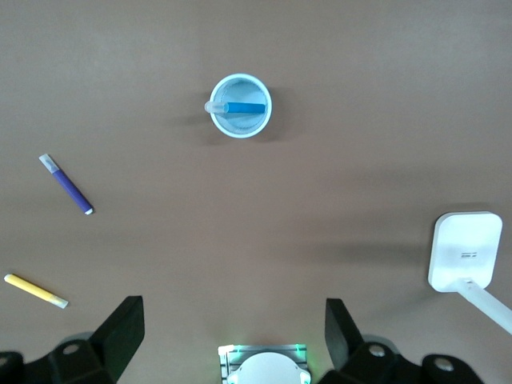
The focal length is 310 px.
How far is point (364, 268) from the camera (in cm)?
62.9
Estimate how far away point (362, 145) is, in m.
0.557
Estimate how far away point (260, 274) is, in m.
0.636
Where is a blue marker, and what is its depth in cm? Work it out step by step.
Position in the image: (49, 163)
Opposite edges: (42, 155), (91, 213)
Size in the image = sqrt((91 - 42)^2 + (213 - 155)^2) = 76 px
Real size ≈ 13.4 cm
Distance from the camera = focal length * real size / size in the image = 310 * 13.4 / 76 = 54.7 cm
